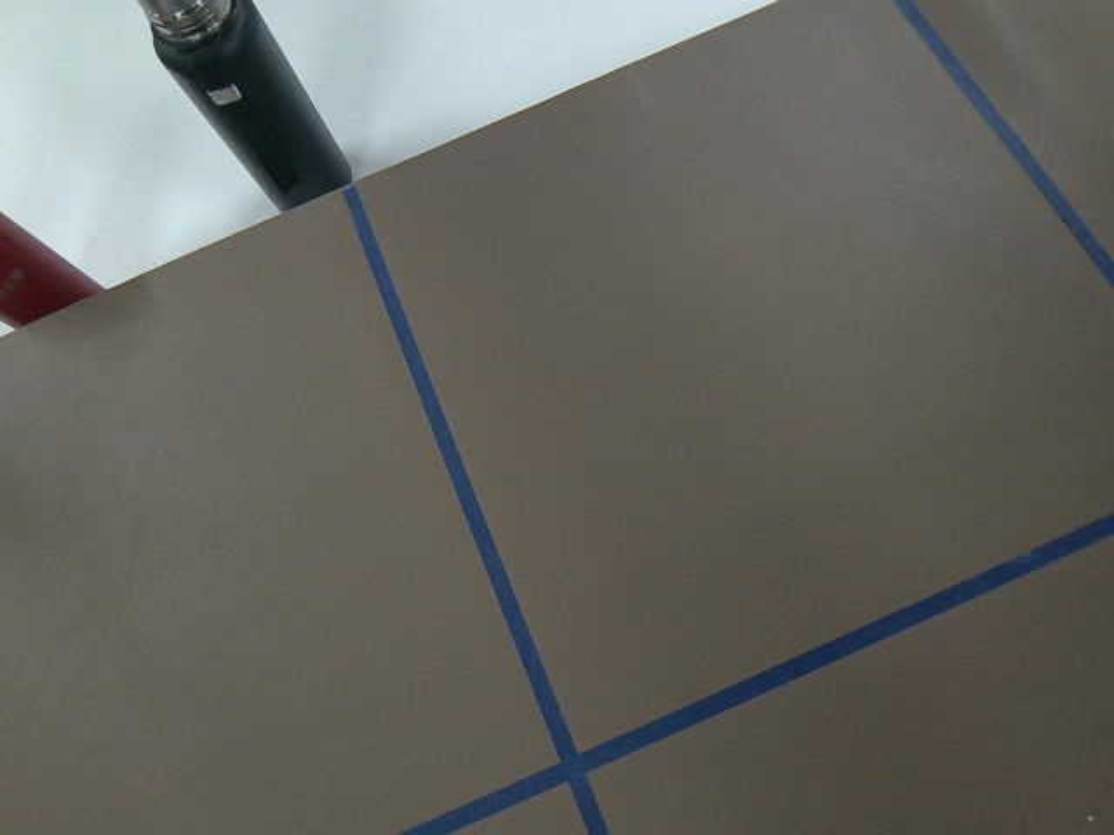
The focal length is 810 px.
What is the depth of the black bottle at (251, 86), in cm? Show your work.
Actual span ≈ 6.3 cm
Endpoints: (206, 114), (287, 66)
Apparent span = √((287 − 206)² + (114 − 66)²) = 94 px
Distance from the camera = focal length × actual span ÷ apparent span = 810 × 6.3 ÷ 94 = 54.3 cm
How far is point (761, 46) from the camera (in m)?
0.554
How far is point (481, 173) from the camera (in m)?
0.549
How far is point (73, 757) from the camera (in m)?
0.462
